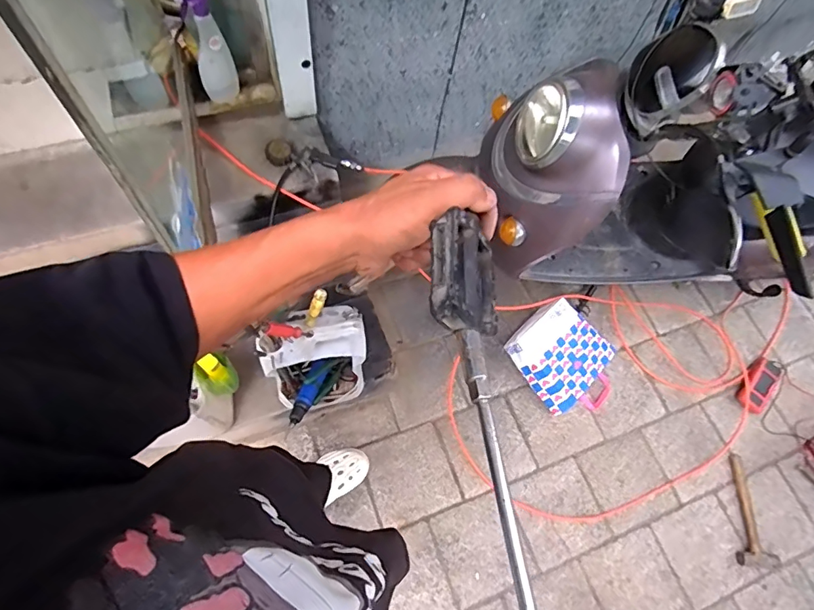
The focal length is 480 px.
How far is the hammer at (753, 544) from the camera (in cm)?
144.9
